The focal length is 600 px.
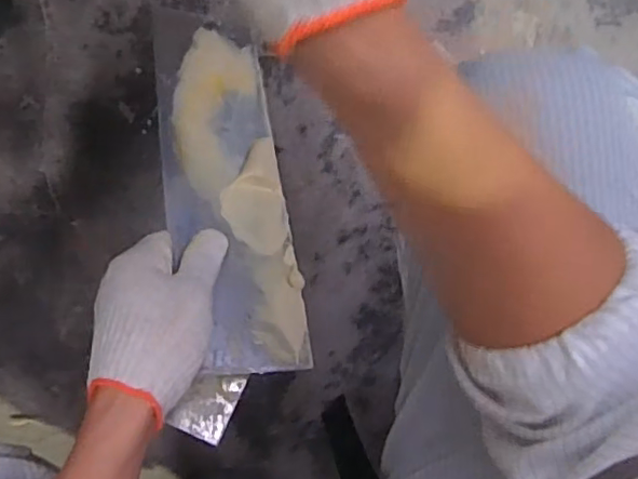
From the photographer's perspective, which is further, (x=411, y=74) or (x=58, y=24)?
(x=58, y=24)

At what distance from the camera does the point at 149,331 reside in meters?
0.356

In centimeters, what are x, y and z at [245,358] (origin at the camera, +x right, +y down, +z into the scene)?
(-5.0, 8.1, 41.0)

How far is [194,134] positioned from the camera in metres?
0.485

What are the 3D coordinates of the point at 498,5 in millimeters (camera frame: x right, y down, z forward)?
(217, -282, 728)

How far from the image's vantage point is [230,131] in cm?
50.2

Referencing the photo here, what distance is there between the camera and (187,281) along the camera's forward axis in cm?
38.0

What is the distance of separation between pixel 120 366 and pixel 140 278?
0.056m

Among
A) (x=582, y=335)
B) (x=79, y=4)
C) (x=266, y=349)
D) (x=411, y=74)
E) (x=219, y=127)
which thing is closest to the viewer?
(x=411, y=74)

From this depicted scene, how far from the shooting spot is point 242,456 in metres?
0.702

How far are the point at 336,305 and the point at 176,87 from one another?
33.5cm

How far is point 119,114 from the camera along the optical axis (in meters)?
0.660

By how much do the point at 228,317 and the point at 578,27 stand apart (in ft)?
1.936

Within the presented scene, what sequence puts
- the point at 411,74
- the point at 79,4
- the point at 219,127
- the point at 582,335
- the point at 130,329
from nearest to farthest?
the point at 411,74 < the point at 582,335 < the point at 130,329 < the point at 219,127 < the point at 79,4

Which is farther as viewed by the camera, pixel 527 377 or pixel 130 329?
pixel 130 329

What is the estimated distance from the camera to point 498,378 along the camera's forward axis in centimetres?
26.9

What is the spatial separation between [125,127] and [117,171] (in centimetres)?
5.1

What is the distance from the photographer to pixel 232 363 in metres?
0.405

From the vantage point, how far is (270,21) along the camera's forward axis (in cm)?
19.2

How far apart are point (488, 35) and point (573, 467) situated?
1.938 ft

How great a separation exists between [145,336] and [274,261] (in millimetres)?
132

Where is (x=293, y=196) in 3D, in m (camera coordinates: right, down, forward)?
(-0.030, -0.050, 0.690)

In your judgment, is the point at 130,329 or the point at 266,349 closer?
the point at 130,329
